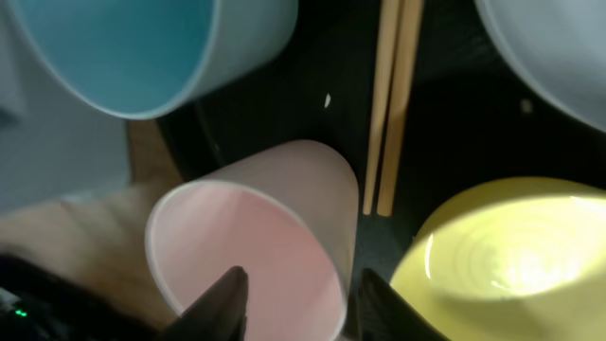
(1) If sunlight bounced off a mirror at the pink cup near (278, 188) and landed on the light-blue cup near (139, 53), which way in the frame would the reflected light travel, left or right?
Solution: left
(2) Numbering them 1 and 2 from the right in this photo, which gets number 1, the light-blue cup near (139, 53) or the pink cup near (278, 188)?
Solution: the pink cup
(3) If you stood in front of the camera looking at it, would the yellow bowl near (499, 276) be on your right?
Solution: no
(4) Say the yellow bowl near (499, 276) is blown leftward. Does it drift toward the edge or the middle of the image?
Solution: the middle
